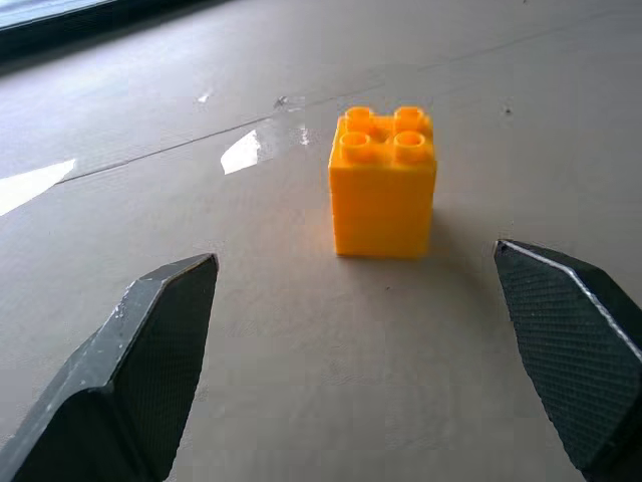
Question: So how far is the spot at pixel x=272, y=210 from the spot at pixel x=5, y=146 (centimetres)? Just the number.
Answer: 19.8

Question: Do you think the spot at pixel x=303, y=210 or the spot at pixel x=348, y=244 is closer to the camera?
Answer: spot at pixel x=348, y=244

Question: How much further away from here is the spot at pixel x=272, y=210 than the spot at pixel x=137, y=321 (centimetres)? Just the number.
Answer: 11.2

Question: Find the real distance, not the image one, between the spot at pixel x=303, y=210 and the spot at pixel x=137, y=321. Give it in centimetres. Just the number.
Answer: 11.6

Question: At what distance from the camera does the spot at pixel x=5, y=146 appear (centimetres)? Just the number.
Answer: 24.8

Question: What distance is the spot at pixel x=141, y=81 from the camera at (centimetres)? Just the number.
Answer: 31.2

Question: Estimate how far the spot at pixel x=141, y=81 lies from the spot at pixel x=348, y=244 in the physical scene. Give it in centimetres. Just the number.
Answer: 25.8

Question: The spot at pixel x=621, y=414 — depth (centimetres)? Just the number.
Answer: 6.1

